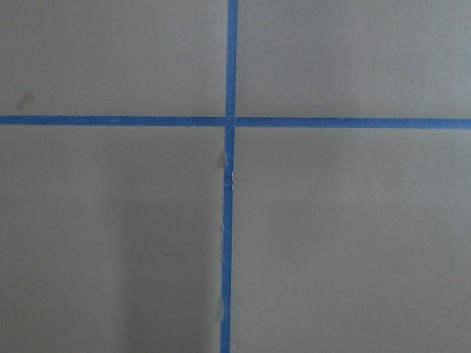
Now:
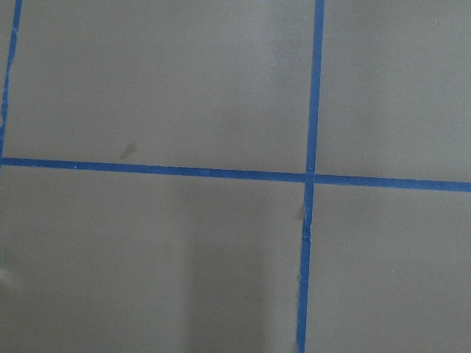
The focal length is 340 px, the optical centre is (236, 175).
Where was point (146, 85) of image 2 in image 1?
[41, 23]
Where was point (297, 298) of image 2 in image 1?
[221, 251]
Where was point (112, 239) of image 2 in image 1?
[12, 201]
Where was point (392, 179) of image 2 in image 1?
[316, 118]
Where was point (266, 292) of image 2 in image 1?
[187, 247]
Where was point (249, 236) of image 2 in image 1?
[166, 188]
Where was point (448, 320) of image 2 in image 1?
[375, 261]
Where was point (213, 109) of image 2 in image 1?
[120, 49]
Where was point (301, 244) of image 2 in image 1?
[223, 193]
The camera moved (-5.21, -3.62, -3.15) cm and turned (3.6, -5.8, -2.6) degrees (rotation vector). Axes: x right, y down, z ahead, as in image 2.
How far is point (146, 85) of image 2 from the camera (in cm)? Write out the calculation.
In image 1: (41, 23)
Lens distortion: small
Without the rotation = (41, 23) rotated by (-3.6, 5.8, 2.6) degrees = (95, 47)
Parallax in x = 95 - 146 = -51 px
Pixels from centre = 95 - 236 = -141 px
Depth = (focal length * move right - pixels from centre * move ahead) / parallax = (340 * (-5.21) - (-141) * (-3.15)) / (-51) = (-1771.4 - 444.15) / (-51) = -2215.55 / (-51) = 43.4 cm
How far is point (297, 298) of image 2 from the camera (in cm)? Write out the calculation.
In image 1: (221, 251)
Lens distortion: small
Without the rotation = (221, 251) rotated by (-3.6, 5.8, 2.6) degrees = (252, 274)
Parallax in x = 252 - 297 = -45 px
Pixels from centre = 252 - 236 = 16 px
Depth = (focal length * move right - pixels from centre * move ahead) / parallax = (340 * (-5.21) - 16 * (-3.15)) / (-45) = (-1771.4 - (-50.4)) / (-45) = -1721 / (-45) = 38.2 cm
